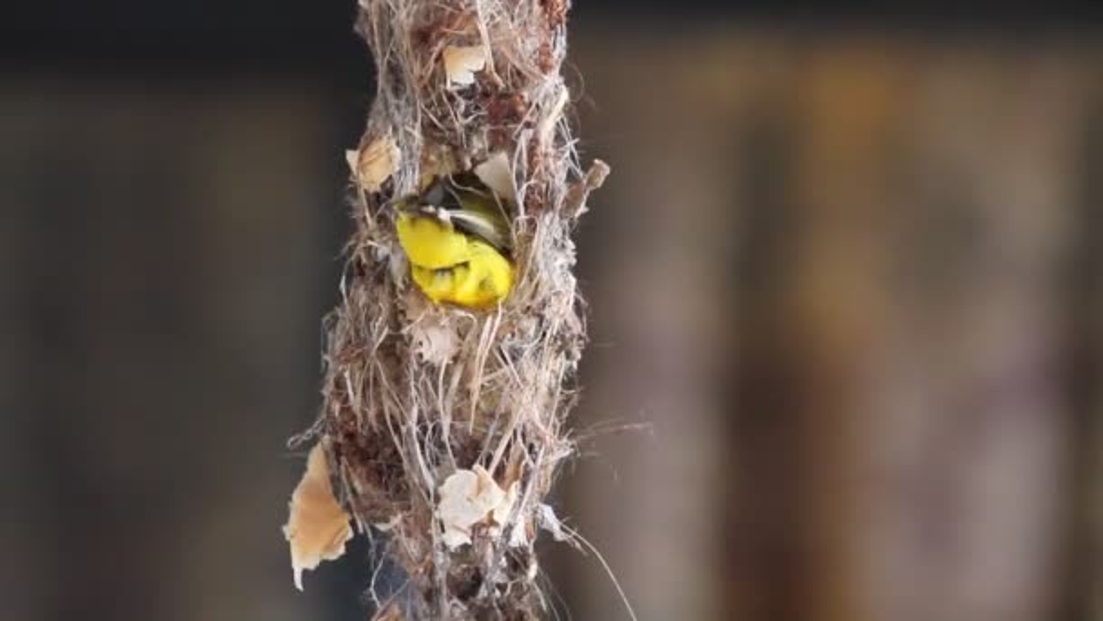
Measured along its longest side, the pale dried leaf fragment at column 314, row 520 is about 4.1 cm.
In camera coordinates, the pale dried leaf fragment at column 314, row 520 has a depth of 42.6 cm.
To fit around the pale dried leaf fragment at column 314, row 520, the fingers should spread 1.7 cm.
